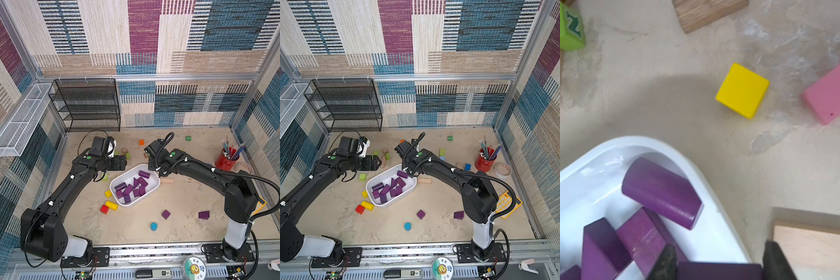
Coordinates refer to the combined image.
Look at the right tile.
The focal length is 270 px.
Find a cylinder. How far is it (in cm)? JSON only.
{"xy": [660, 193], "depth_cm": 20.1}
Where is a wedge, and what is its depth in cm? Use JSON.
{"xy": [599, 255], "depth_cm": 20.3}
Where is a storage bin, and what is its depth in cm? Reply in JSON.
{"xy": [572, 172], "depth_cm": 17.8}
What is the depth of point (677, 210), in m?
0.198
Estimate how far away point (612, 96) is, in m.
0.247
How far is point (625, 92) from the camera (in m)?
0.246
